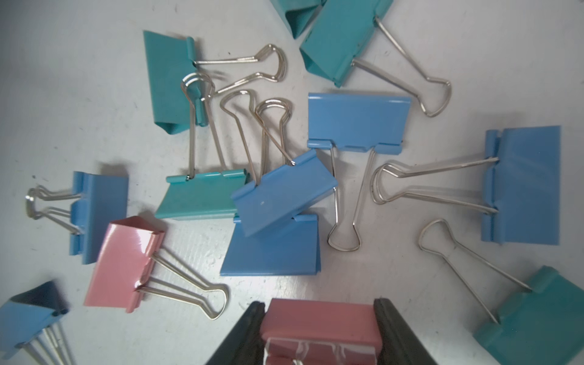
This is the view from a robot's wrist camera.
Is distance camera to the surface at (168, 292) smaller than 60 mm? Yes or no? No.
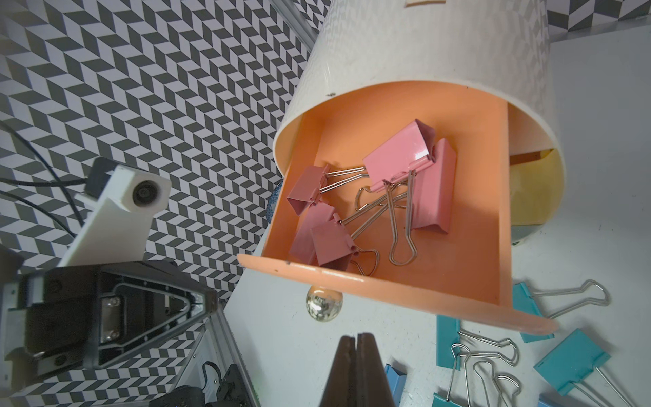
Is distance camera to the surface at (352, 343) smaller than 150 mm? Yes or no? Yes.
